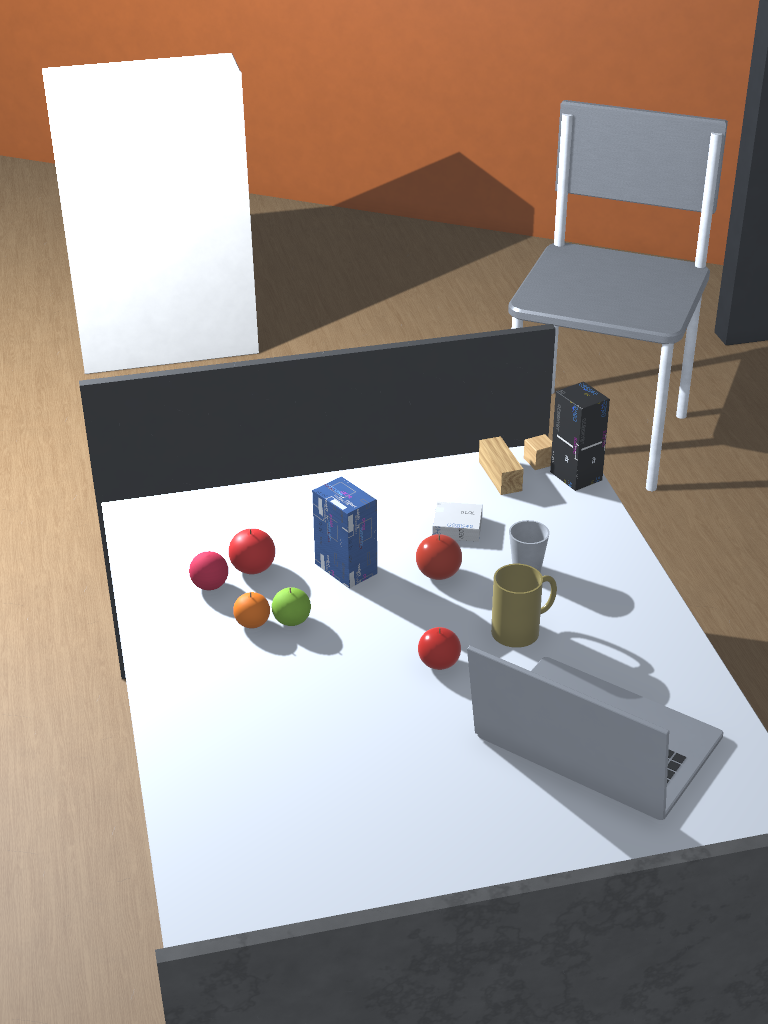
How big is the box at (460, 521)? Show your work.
Actual size ≈ 8.4 cm
Opposite edges: (434, 519), (480, 523)
Size in pixels = √((480 - 434)² + (523 - 519)²) = 46 px
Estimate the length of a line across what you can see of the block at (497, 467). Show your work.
Actual size ≈ 6.4 cm
Opposite edges: (487, 474), (514, 456)
Size in pixels = √((514 - 487)² + (474 - 456)²) = 32 px
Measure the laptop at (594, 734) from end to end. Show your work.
Actual size ≈ 35.4 cm
Opposite edges: (470, 682), (694, 776)
Size in pixels = √((694 - 470)² + (776 - 682)²) = 243 px
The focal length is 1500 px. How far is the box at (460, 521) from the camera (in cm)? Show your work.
Depth = focal length · actual size / size in pixels = 1500 · 8.4 / 46 = 273.9 cm
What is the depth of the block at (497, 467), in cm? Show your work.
Depth = focal length · actual size / size in pixels = 1500 · 6.4 / 32 = 300.0 cm
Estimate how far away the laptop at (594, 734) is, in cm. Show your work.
Depth = focal length · actual size / size in pixels = 1500 · 35.4 / 243 = 218.5 cm
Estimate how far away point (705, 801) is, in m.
2.157
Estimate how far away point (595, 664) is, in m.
2.402
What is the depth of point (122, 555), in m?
2.647
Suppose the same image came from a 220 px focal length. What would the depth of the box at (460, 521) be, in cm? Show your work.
Depth = focal length · actual size / size in pixels = 220 · 8.4 / 46 = 40.2 cm
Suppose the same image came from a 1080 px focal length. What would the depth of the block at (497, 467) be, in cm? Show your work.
Depth = focal length · actual size / size in pixels = 1080 · 6.4 / 32 = 216.0 cm
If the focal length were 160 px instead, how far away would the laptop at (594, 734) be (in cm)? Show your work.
Depth = focal length · actual size / size in pixels = 160 · 35.4 / 243 = 23.3 cm
